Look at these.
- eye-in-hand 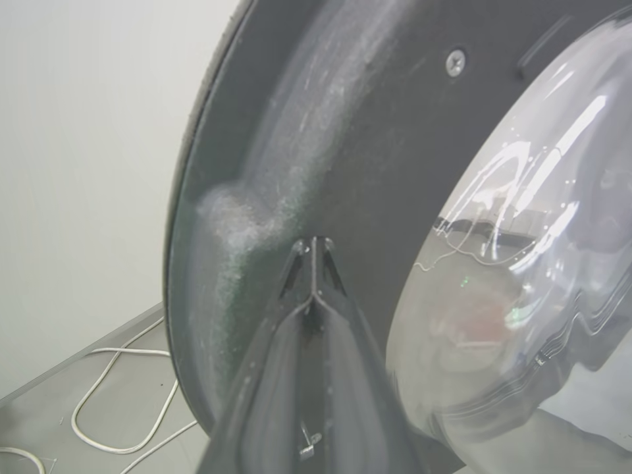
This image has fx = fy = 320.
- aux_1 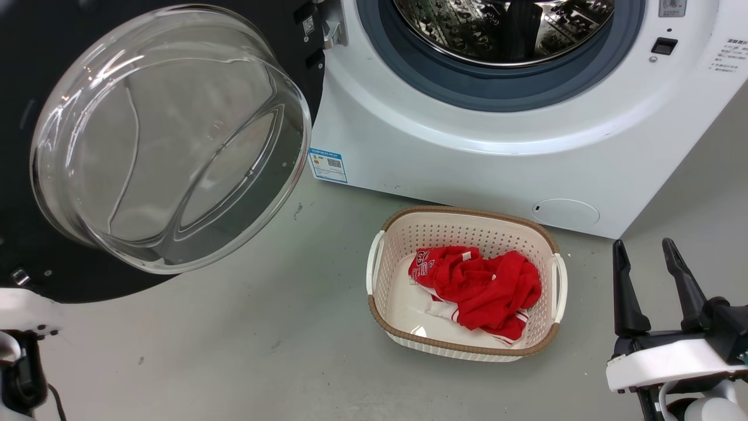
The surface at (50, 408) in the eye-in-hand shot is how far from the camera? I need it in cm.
65.1

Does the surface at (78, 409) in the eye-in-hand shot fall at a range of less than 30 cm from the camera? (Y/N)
N.

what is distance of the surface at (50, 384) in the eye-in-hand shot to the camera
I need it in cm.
68.9

